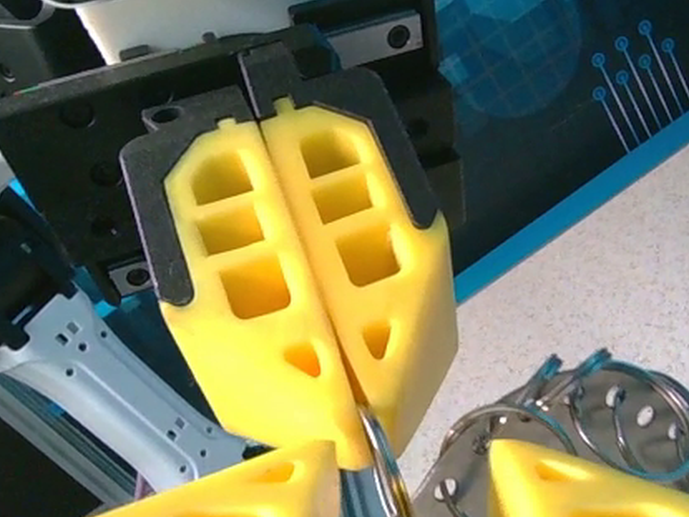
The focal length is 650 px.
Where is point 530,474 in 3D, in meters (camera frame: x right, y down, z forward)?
(0.022, 0.026, 0.077)

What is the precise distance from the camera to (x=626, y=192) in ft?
2.518

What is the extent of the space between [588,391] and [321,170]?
0.207 ft

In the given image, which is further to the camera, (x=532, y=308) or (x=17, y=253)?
(x=532, y=308)

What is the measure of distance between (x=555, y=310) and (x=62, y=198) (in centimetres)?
61.1

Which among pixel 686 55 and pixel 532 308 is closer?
pixel 532 308

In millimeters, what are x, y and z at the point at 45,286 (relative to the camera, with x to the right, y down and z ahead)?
(-201, 19, 457)

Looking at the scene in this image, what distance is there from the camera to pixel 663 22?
789mm

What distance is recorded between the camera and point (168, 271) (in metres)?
0.111

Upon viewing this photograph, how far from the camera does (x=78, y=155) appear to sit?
14.1 cm

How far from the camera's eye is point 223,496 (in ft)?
0.247

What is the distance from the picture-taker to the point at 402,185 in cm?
11.7

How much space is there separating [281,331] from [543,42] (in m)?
0.773

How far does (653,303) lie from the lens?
60.2 centimetres

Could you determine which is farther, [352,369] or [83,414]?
[83,414]

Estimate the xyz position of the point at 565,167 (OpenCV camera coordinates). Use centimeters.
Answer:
(29.6, -12.2, 84.4)

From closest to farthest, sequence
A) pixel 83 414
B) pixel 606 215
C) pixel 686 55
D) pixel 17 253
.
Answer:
pixel 17 253 < pixel 83 414 < pixel 606 215 < pixel 686 55

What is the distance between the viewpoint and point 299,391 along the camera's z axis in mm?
102

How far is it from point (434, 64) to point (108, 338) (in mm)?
389

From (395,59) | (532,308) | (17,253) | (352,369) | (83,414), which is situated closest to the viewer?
(352,369)

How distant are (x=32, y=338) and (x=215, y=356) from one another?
38.6cm

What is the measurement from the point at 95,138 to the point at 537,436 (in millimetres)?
106

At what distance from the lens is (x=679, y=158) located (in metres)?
0.752
